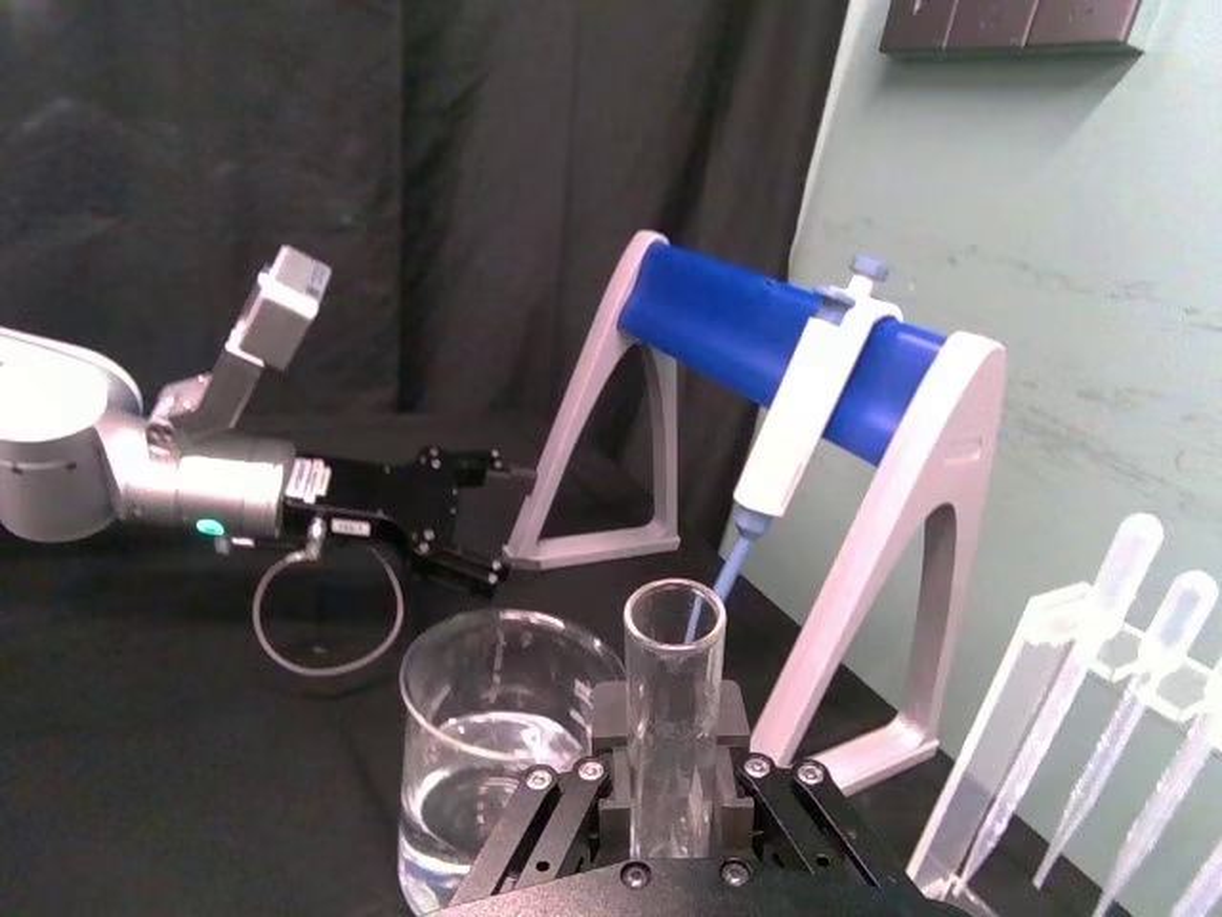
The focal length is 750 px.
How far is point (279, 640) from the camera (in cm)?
48.7
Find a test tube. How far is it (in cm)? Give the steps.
Position in the image: (673, 669)
Opposite edges: (629, 718), (716, 718)
Apparent size = 716 - 629 = 87 px
Real size: about 1.6 cm
Distance from the camera = focal length * real size / apparent size = 750 * 1.6 / 87 = 13.8 cm
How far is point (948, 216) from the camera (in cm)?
79.4
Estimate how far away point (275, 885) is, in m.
0.341
